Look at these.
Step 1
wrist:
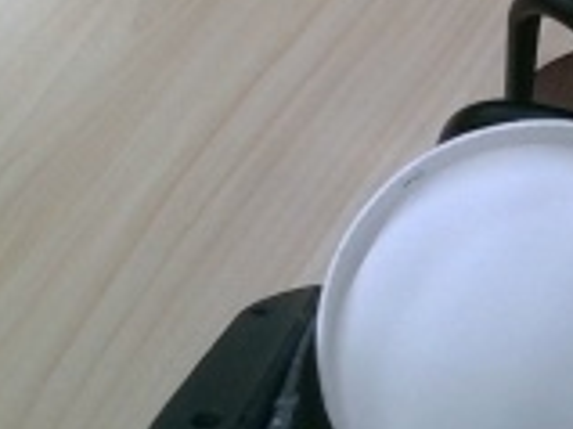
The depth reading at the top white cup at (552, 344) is 79 mm.
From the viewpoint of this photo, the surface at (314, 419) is 88 mm away.
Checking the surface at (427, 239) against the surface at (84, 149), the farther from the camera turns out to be the surface at (84, 149).
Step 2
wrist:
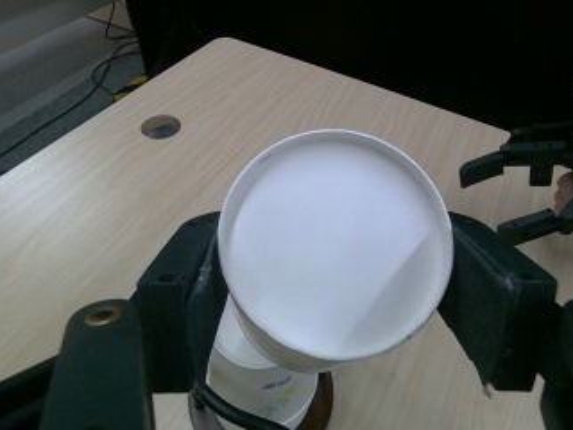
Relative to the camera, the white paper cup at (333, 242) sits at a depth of 86 mm.
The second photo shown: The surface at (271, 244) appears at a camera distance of 85 mm.
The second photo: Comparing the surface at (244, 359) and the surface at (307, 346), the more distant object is the surface at (244, 359).
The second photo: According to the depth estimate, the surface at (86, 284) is 345 mm from the camera.
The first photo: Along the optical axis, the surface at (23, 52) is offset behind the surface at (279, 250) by 47 mm.
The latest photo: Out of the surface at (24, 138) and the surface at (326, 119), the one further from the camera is the surface at (24, 138).
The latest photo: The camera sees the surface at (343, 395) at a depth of 297 mm.
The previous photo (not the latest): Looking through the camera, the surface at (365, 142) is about 273 mm away.
